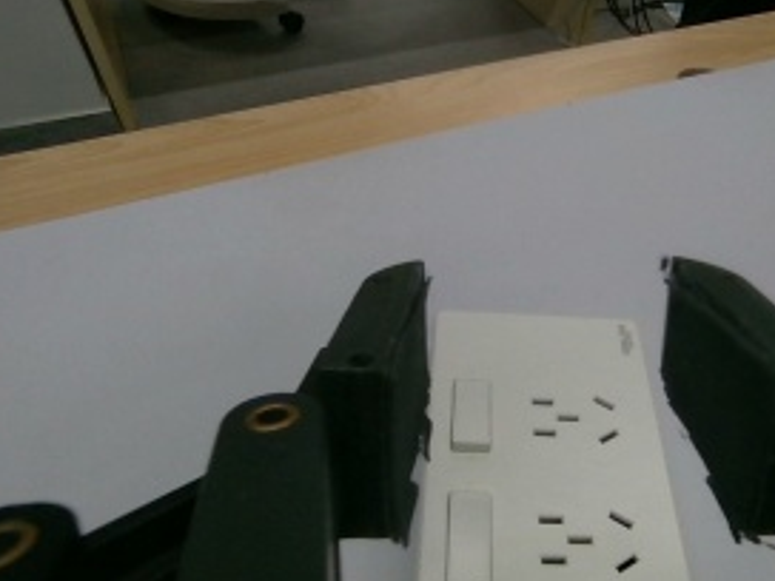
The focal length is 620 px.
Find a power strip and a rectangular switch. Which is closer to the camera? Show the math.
Power strip: pixel (551, 536), depth: about 19.5 cm
Rectangular switch: pixel (471, 391), depth: about 22.8 cm
Depths: 19.5 < 22.8
Closer to the camera: power strip
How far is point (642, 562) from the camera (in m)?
0.193
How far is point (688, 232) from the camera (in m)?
0.340
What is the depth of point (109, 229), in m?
0.303
